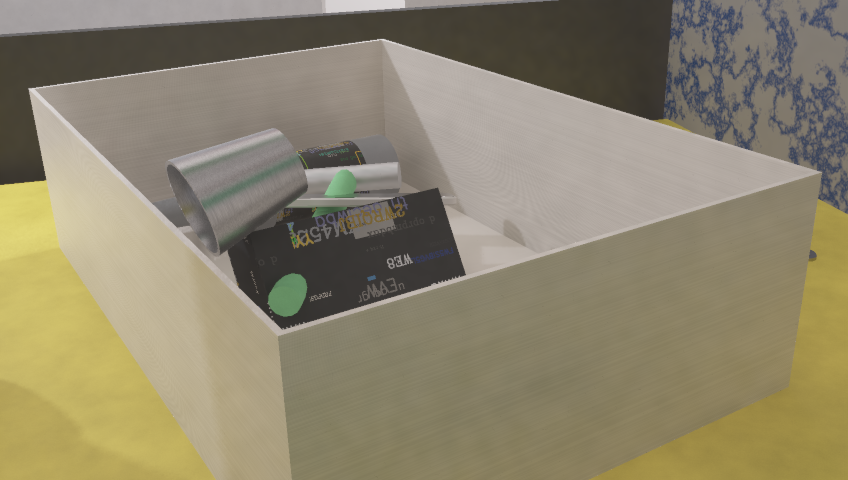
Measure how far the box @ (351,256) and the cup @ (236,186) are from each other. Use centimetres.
11.7 cm.
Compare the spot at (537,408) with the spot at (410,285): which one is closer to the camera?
The spot at (537,408).
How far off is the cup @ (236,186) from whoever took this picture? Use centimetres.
64.4 cm.
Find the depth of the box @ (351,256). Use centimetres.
71.8 cm.
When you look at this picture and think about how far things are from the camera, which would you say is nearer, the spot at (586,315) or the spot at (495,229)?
The spot at (586,315).
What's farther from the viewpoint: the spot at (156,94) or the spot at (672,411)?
The spot at (156,94).
